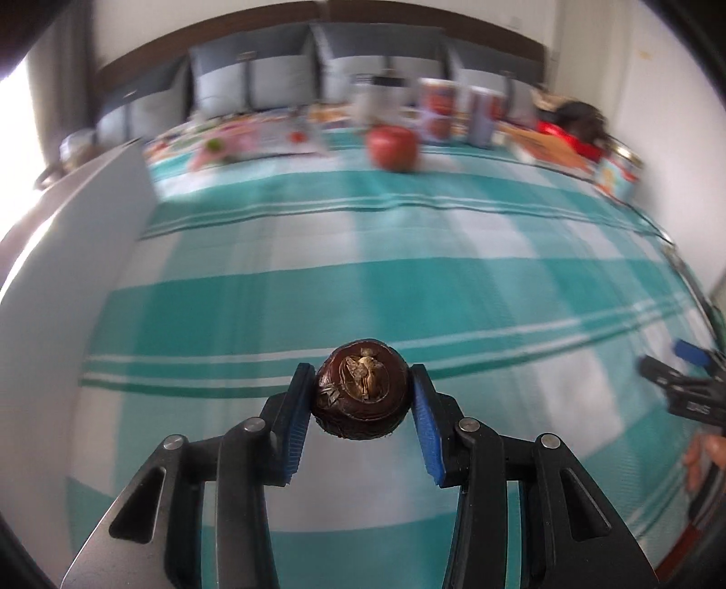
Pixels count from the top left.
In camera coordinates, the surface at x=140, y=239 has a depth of 235 mm.
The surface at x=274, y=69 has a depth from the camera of 791 mm.
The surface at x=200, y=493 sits 56 mm from the camera.
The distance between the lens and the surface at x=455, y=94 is 332 mm.
